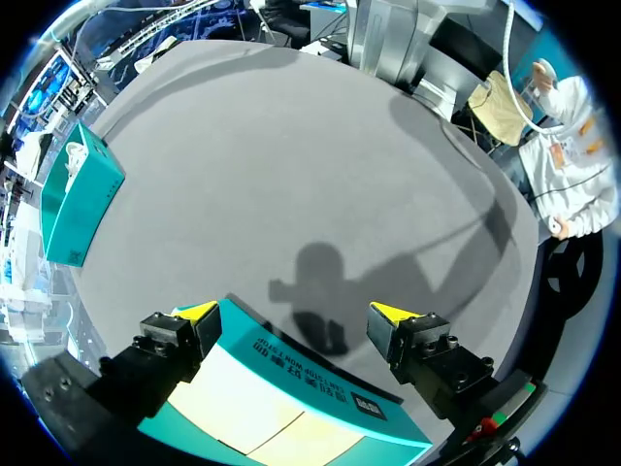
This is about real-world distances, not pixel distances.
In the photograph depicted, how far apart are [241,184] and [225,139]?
0.392 feet

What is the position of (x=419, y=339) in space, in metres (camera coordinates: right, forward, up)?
(0.044, 0.061, -0.041)

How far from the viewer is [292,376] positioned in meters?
0.18

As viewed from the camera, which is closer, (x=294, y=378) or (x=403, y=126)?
(x=294, y=378)

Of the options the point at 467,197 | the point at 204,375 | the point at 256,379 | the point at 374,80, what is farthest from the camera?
the point at 374,80

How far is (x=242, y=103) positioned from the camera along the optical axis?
0.39 m

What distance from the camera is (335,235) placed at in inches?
12.54

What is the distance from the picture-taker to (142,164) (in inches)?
14.30

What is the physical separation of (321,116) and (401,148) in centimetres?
17.4

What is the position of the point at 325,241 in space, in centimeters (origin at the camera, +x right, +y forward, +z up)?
(3.3, 31.7, -1.3)

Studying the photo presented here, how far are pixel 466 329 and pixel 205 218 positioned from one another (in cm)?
53.5

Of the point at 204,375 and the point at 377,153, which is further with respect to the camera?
the point at 377,153

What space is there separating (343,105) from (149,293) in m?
0.55

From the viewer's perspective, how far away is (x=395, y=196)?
1.087 ft

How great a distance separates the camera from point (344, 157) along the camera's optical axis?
349mm

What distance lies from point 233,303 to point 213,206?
0.17m

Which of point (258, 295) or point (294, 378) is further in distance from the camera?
point (258, 295)

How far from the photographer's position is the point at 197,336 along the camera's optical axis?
73mm

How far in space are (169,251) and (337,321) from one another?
0.31m

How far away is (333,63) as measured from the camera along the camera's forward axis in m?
0.42

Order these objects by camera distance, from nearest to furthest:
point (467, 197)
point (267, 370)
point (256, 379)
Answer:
1. point (256, 379)
2. point (267, 370)
3. point (467, 197)

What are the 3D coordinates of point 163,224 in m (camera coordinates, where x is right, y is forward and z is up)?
(-0.270, 0.328, 0.015)

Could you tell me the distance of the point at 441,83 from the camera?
28.16 inches
